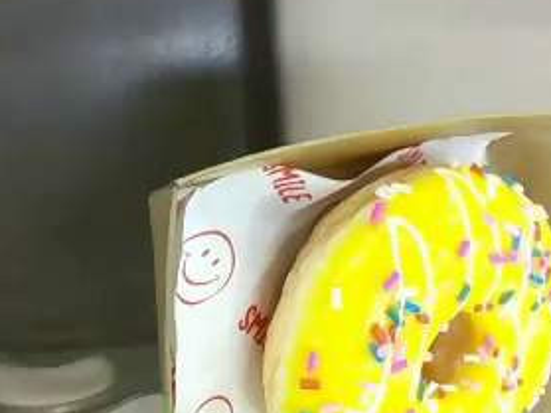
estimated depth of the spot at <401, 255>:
0.153 m
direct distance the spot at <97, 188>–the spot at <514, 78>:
0.242 m
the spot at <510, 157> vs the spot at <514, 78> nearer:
the spot at <510, 157>
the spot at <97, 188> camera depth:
0.371 m
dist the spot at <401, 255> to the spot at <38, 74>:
0.261 m
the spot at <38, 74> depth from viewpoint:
0.352 m
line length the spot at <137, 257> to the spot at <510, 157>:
0.238 m
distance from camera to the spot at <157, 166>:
0.373 m
